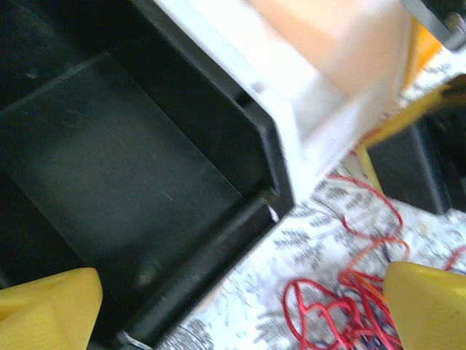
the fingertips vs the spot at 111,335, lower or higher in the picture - higher
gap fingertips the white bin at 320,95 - 7 in
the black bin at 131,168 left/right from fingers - 3 in left
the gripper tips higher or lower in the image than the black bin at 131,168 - lower
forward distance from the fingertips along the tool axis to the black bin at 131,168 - 4 in
